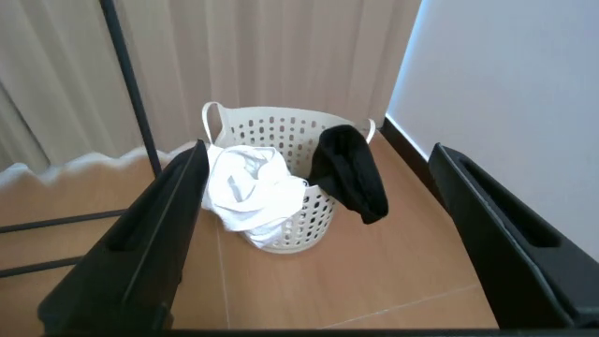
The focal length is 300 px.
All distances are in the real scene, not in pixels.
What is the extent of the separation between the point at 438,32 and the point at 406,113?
34.6cm

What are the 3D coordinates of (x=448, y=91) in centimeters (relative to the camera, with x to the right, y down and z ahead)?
(52.9, -27.1, 108.6)

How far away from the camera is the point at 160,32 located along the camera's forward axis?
100.6 cm

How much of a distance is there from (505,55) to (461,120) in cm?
23.8

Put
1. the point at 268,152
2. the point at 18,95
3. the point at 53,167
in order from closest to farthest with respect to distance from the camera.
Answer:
the point at 268,152
the point at 18,95
the point at 53,167

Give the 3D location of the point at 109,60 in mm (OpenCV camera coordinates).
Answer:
(-632, -357, 1012)

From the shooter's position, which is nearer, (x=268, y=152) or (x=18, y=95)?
(x=268, y=152)

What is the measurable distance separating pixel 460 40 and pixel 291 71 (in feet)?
1.955

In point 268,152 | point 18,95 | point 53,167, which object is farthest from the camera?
point 53,167

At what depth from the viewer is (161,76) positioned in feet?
3.542

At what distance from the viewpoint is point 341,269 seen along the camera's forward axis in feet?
3.022

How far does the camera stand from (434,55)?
44.51 inches

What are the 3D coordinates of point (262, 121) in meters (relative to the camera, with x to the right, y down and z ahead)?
(-0.120, -0.151, 0.999)

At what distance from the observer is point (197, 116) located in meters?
1.225

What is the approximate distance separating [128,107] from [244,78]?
0.444 m

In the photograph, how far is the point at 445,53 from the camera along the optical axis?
3.543 ft

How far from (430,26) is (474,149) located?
0.485m

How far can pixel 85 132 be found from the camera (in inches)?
44.06

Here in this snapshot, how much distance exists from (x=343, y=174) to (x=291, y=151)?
0.420 meters

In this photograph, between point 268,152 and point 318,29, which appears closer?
point 268,152

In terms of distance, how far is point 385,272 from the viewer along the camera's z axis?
92.1 centimetres

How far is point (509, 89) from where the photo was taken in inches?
34.15
